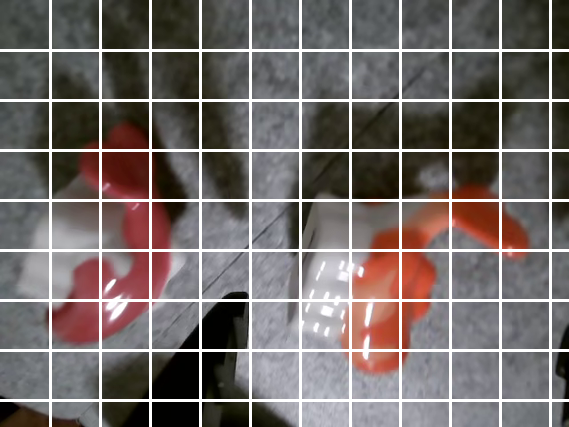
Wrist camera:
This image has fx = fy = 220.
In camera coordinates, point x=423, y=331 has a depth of 19.2 cm.
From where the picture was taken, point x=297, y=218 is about 16.3 cm away.
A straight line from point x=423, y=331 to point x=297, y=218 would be 15.4 cm long.
